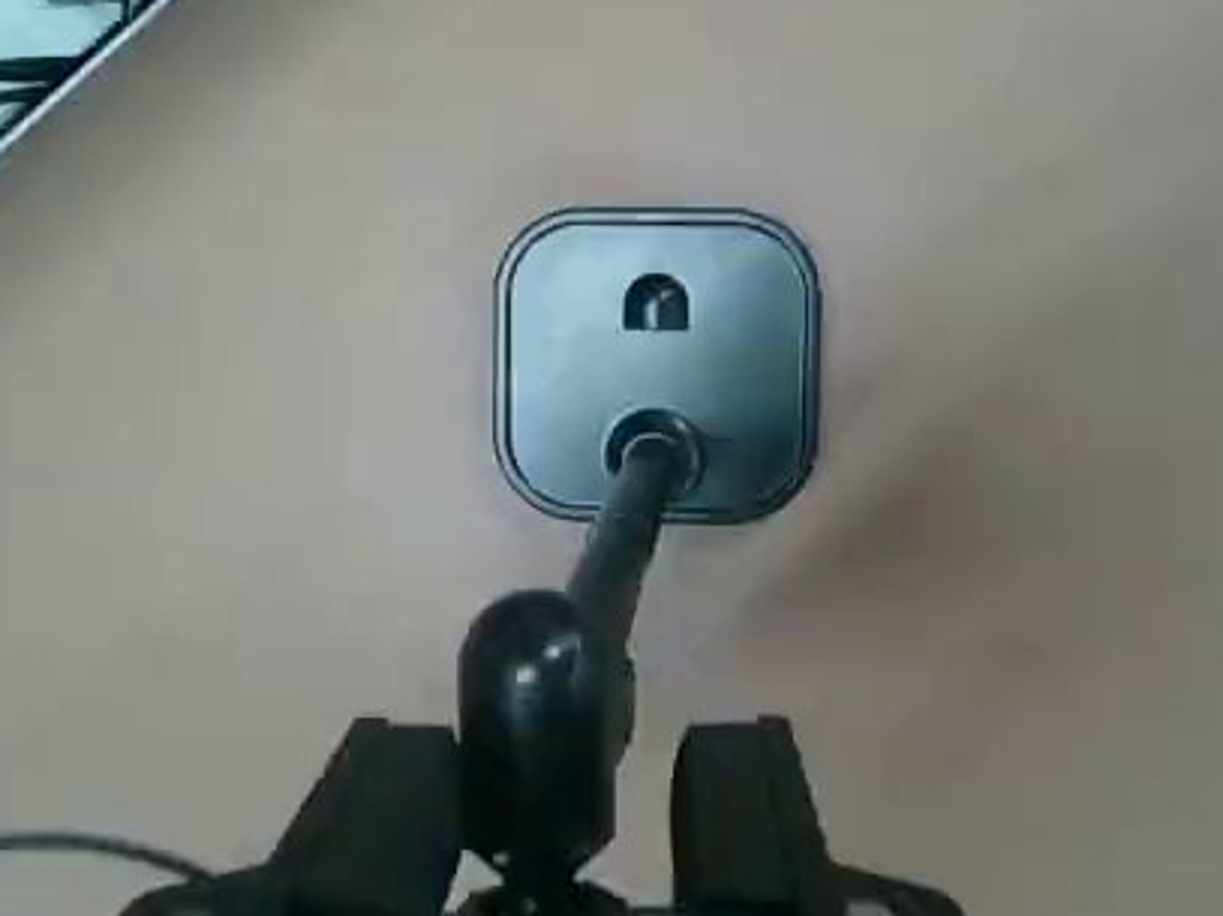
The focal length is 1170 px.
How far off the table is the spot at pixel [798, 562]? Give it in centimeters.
0.0 cm

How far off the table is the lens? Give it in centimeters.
46.4 cm

